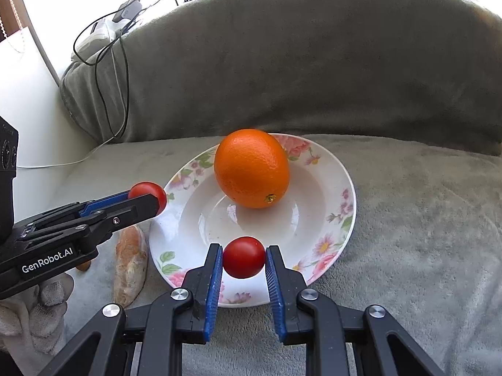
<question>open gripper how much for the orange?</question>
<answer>6 cm</answer>
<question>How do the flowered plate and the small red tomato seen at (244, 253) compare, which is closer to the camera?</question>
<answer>the small red tomato</answer>
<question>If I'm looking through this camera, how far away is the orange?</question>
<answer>17 cm</answer>
